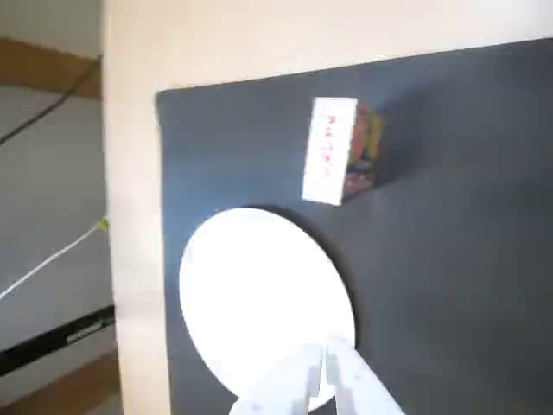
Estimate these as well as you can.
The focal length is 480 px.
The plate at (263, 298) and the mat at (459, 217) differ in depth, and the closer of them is the mat.
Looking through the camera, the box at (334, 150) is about twenty centimetres away.
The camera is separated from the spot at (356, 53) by twenty-six centimetres.
